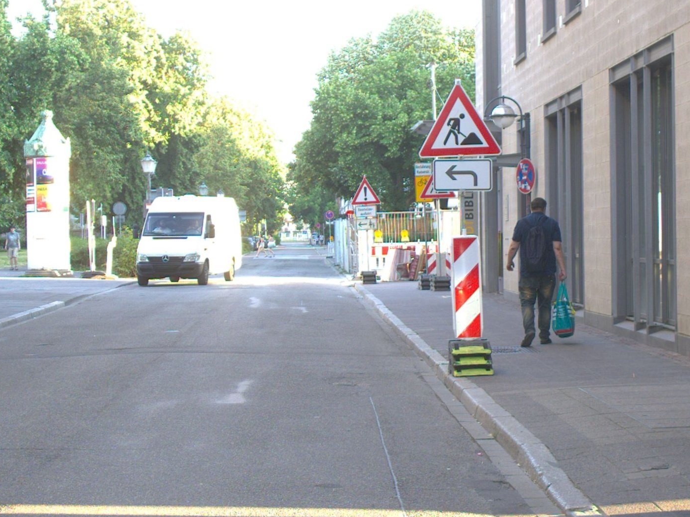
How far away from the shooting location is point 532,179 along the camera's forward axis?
1146 inches

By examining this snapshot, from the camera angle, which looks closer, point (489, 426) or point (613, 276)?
point (489, 426)

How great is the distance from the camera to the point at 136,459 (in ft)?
36.9

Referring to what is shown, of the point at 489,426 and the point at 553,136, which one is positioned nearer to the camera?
the point at 489,426

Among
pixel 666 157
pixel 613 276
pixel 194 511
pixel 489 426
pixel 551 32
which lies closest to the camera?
pixel 194 511

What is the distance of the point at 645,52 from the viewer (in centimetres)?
2043

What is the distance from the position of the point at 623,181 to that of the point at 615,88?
140 centimetres

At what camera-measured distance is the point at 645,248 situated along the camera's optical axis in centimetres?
2178

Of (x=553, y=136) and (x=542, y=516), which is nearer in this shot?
(x=542, y=516)

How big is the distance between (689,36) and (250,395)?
6.30 m

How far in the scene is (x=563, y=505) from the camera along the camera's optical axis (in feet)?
32.3

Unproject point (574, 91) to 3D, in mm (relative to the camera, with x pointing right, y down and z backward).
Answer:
(3544, -2572, -26246)

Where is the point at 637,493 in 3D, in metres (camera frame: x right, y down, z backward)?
(1.69, 1.35, -9.81)

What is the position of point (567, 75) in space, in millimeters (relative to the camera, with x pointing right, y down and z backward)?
(3545, -2901, -27115)

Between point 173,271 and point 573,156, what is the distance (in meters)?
20.8

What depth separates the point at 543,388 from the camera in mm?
15413

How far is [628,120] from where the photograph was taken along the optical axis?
21.8 m

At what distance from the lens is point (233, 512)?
926 centimetres

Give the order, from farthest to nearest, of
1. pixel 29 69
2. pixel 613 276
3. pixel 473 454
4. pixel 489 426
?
pixel 29 69, pixel 613 276, pixel 489 426, pixel 473 454

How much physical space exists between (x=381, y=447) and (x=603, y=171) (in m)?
12.2

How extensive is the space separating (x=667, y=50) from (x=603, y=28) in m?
4.11

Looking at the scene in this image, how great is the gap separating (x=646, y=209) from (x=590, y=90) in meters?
3.72

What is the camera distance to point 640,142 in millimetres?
21851
